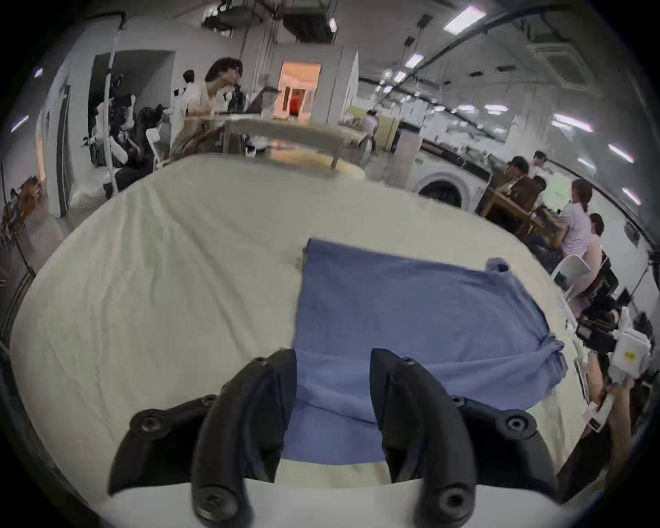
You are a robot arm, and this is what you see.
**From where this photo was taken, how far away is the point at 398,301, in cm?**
29.1 cm

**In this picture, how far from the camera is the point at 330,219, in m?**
0.447 m

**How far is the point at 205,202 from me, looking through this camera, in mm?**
395 mm

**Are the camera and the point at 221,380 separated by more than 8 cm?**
yes

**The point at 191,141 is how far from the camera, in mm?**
952 mm

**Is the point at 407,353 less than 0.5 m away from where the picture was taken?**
yes

